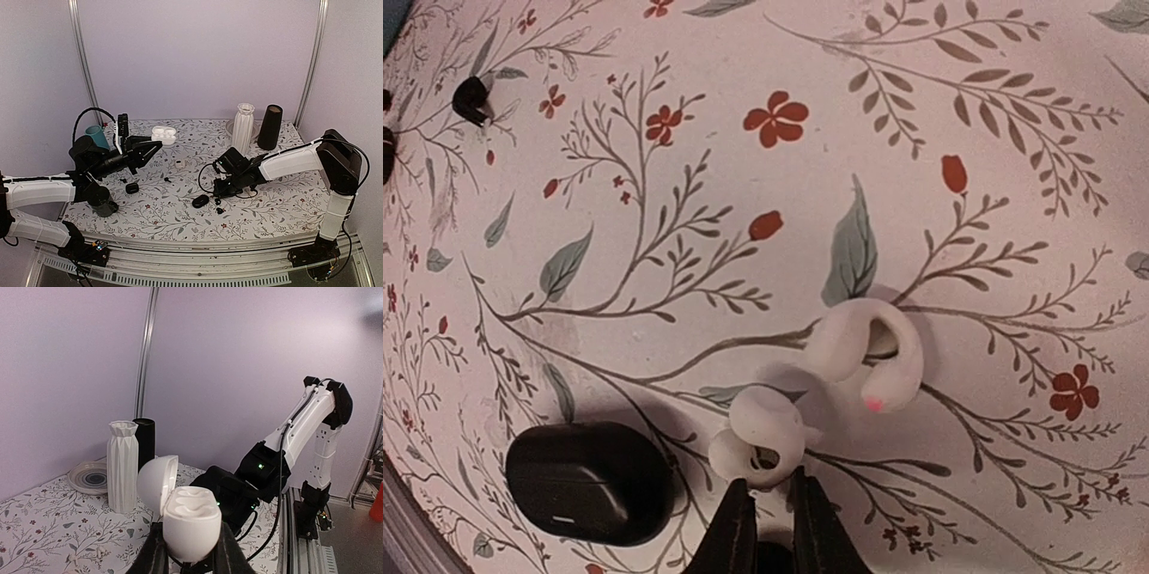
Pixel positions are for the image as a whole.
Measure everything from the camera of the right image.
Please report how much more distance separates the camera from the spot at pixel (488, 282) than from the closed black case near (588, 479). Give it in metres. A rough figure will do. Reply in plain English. Around 0.05 m, I think.
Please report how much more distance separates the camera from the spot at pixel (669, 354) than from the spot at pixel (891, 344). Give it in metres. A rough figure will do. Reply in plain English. Around 0.02 m, I think.
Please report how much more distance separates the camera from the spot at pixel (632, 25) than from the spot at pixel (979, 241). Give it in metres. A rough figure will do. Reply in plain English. Around 0.03 m, I think.
